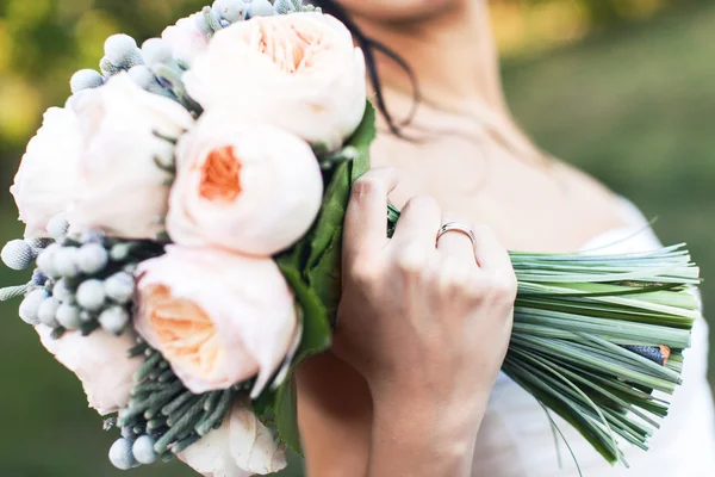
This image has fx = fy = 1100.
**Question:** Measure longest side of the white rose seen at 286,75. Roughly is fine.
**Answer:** 0.06m

